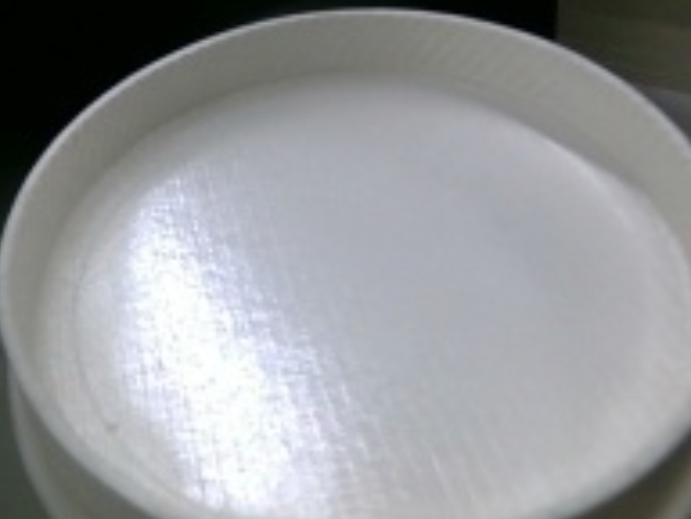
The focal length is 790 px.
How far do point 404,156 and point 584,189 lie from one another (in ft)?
0.061

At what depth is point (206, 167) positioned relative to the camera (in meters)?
0.085

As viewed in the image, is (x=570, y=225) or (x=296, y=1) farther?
(x=296, y=1)

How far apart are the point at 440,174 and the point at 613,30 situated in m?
1.800

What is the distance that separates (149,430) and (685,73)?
1794 mm

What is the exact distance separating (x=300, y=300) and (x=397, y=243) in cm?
1.2

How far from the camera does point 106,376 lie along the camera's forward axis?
0.228ft

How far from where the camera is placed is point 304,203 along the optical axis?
81mm

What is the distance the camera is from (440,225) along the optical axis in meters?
0.079

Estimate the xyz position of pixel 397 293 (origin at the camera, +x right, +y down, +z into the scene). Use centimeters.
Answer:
(0.5, 0.3, 7.5)

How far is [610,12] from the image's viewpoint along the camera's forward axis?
5.585 ft

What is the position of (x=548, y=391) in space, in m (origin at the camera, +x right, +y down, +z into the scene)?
(0.017, 0.011, 0.068)

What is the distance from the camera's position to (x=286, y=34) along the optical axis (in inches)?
3.55

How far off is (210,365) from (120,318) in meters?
0.011

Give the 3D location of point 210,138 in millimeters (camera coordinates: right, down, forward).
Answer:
(-15, -14, 88)

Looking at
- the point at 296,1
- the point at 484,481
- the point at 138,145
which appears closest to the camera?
the point at 484,481

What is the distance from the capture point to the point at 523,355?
0.070 meters

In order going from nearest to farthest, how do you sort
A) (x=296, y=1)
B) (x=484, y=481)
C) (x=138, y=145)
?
1. (x=484, y=481)
2. (x=138, y=145)
3. (x=296, y=1)

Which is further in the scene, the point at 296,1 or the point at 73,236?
the point at 296,1

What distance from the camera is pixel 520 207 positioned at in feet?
0.264

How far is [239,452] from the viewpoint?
65mm
